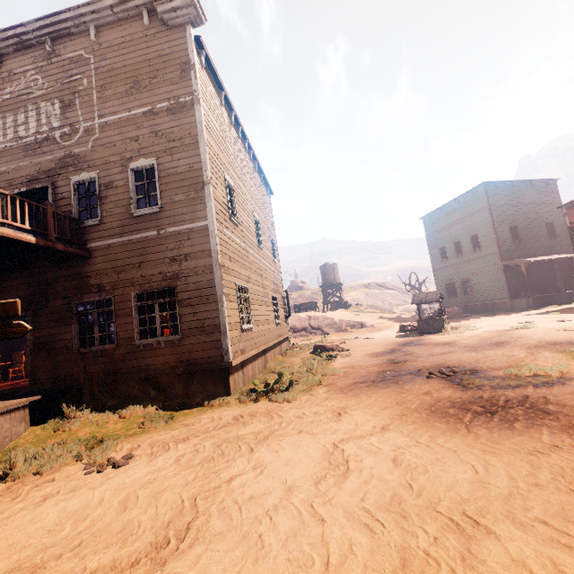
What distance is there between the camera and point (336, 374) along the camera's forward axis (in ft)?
29.9

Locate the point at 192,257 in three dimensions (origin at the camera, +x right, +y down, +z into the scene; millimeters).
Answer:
(-2741, -844, 8312)

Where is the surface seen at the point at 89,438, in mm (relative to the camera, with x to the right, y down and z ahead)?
(-4016, 3069, 5828)

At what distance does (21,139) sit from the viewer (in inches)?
378

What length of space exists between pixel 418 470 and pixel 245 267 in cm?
879

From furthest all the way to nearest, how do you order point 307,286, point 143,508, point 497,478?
1. point 307,286
2. point 143,508
3. point 497,478

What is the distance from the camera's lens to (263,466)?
3910 millimetres

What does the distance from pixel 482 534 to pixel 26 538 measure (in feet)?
14.8

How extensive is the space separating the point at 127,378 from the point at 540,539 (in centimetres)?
880

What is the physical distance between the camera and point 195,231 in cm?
838

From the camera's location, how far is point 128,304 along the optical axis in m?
8.46

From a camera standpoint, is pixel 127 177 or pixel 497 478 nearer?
pixel 497 478

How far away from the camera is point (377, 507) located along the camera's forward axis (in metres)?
2.81

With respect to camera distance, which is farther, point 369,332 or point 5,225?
point 369,332

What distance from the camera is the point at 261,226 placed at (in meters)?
15.6

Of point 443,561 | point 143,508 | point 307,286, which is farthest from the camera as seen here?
point 307,286

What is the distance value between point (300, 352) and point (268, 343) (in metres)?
3.73

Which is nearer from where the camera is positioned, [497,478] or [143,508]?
[497,478]

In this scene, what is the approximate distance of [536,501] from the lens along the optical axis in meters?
2.56

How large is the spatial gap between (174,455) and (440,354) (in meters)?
8.85

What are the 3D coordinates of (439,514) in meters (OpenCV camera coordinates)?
(1.36, 2.03, 2.57)

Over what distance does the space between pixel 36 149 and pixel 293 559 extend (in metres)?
12.9

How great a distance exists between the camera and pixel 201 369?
25.8ft
